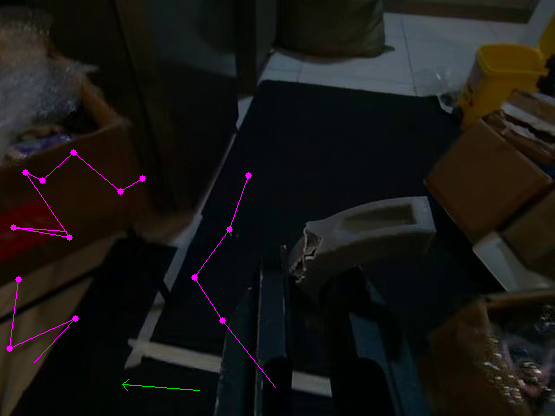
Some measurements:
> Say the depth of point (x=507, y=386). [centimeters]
Approximately 44.2 centimetres.
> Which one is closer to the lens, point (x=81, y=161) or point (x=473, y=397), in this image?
Point (x=81, y=161) is nearer the lens.
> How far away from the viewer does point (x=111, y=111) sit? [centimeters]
45.2 centimetres or so.
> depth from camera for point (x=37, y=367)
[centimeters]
Somewhere near 75.7 centimetres.
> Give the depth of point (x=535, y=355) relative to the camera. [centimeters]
44.0 centimetres or so.
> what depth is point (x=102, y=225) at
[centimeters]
Point (x=102, y=225) sits about 50.7 centimetres away.
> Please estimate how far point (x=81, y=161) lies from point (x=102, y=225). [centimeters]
Roughly 11.9 centimetres in a straight line.
